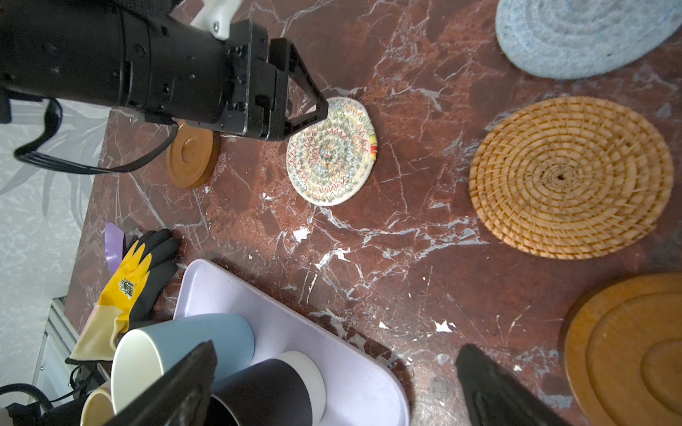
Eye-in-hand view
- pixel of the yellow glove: (x=126, y=289)
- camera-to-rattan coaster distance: 173 millimeters
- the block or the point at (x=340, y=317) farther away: block not visible
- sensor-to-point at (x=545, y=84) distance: 189 millimeters
